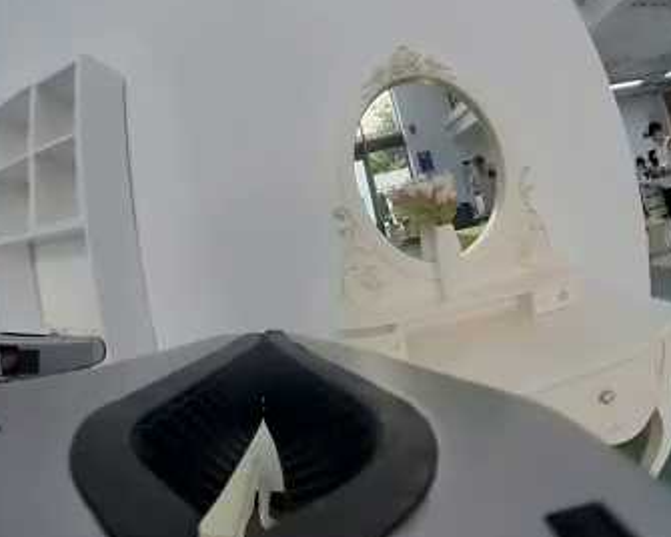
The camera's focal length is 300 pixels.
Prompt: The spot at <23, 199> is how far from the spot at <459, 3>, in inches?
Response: roughly 79.1 inches

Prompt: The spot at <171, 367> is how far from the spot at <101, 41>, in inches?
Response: roughly 62.7 inches

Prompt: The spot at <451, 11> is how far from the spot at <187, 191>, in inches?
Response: roughly 44.8 inches

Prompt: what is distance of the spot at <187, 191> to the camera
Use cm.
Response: roughly 94.7 centimeters

